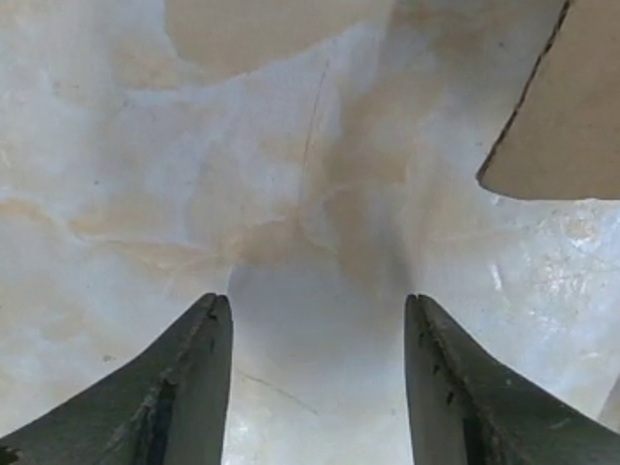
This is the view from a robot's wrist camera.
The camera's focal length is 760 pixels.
I'm trying to tell which is farther from the camera, point (599, 27) or point (266, 197).
(a) point (266, 197)
(b) point (599, 27)
a
Does the gap between the lens and point (76, 9) exceed 20 cm?
(a) Yes
(b) No
b
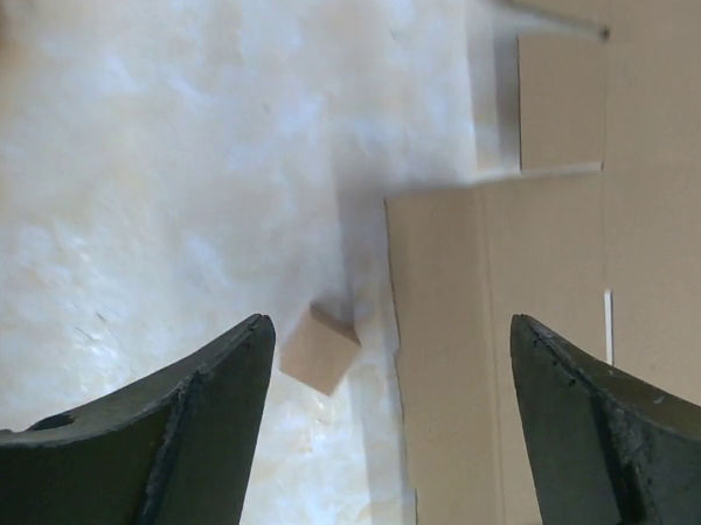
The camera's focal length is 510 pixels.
Does the gap between the lens and point (115, 54) exceed 10 cm?
(a) Yes
(b) No
a
